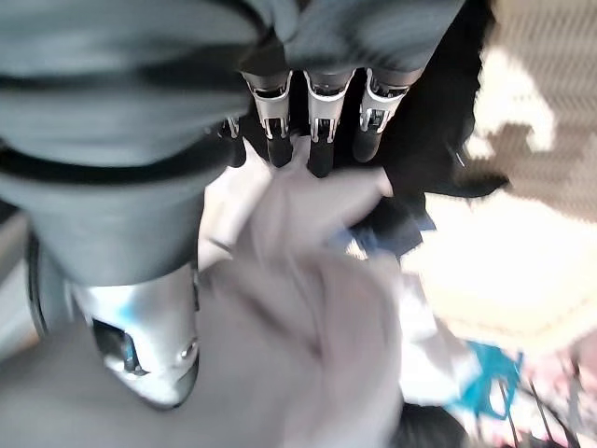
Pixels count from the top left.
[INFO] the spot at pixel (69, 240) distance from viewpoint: 6.0 centimetres
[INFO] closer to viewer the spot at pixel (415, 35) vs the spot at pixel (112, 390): the spot at pixel (415, 35)
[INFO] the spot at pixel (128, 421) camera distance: 10.7 centimetres
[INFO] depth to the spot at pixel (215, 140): 6.4 centimetres
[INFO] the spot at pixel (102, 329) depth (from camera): 7.8 centimetres
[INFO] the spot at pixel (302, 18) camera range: 6.1 centimetres
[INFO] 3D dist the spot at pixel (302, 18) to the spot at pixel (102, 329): 8.8 centimetres
